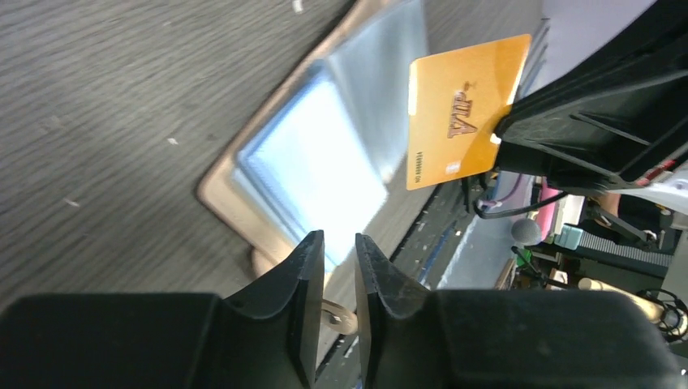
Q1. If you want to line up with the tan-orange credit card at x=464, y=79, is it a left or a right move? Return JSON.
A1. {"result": "right"}

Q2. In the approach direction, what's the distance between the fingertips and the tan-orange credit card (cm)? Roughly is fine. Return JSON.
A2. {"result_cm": 6}

